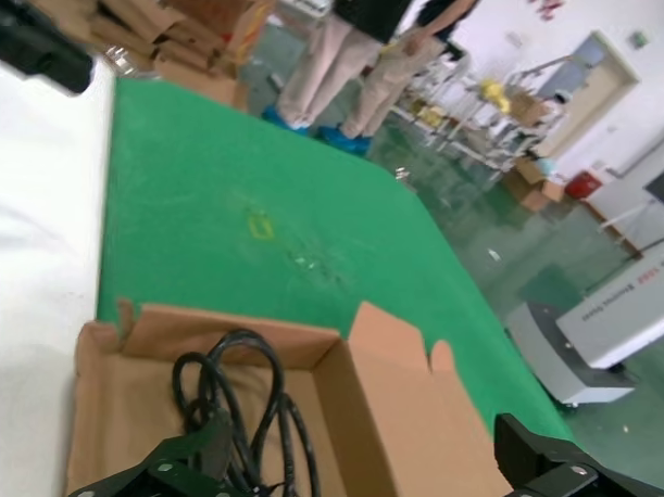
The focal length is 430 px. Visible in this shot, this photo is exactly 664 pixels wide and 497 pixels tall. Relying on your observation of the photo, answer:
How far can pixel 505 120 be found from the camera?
4990mm

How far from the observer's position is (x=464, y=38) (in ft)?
15.868

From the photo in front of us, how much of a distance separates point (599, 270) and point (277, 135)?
4.981 meters

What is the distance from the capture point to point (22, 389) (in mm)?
265

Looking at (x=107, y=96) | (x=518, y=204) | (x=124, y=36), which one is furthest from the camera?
(x=518, y=204)

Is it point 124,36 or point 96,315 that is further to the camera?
point 124,36

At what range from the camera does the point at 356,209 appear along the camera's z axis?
0.703 meters

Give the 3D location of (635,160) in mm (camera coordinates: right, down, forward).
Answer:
(4570, -1335, 6372)

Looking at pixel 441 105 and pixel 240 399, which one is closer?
pixel 240 399

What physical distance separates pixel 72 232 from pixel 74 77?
0.140 metres

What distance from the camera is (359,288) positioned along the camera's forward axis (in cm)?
54.9

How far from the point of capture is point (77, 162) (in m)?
0.434

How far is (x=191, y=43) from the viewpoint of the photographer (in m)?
1.454

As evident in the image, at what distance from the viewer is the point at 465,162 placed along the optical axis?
5018mm

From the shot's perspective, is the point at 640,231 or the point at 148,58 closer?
the point at 148,58

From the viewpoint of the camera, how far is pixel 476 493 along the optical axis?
398 millimetres

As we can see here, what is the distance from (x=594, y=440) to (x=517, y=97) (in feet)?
11.858

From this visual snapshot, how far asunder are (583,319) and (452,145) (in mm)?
3269

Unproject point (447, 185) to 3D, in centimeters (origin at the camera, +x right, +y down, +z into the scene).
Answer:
(107.9, -59.5, 400.0)

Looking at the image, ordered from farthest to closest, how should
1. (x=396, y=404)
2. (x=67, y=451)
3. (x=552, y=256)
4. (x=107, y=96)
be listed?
(x=552, y=256) > (x=107, y=96) > (x=396, y=404) > (x=67, y=451)

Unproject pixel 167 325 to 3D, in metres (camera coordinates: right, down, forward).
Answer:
(-0.116, 0.054, 0.300)

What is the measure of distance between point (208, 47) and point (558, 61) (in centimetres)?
514.9

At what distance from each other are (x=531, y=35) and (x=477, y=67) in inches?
27.29
